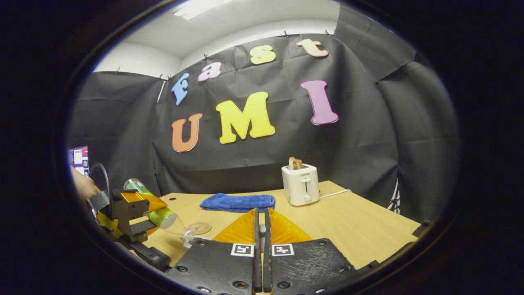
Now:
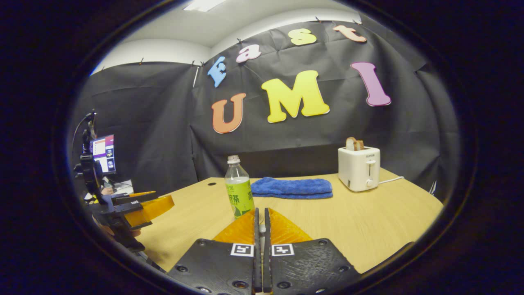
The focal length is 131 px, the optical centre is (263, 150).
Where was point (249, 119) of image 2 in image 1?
[203, 139]
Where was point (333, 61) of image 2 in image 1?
[286, 81]
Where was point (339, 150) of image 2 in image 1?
[282, 168]
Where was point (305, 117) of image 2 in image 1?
[253, 139]
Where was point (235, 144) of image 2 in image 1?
[191, 162]
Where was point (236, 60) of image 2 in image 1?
[198, 78]
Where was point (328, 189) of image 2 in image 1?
[268, 204]
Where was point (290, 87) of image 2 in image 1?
[241, 110]
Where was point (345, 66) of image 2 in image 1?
[296, 86]
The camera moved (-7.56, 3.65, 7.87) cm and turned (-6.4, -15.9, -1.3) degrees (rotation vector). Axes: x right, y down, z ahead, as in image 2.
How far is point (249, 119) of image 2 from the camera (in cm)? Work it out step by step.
Same point in image 1: (203, 139)
Lens distortion: too large to triangulate
Depth by eye ≈ 81.2 cm
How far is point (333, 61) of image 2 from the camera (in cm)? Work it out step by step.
Same point in image 1: (286, 81)
Lens distortion: too large to triangulate
Depth by eye ≈ 51.9 cm
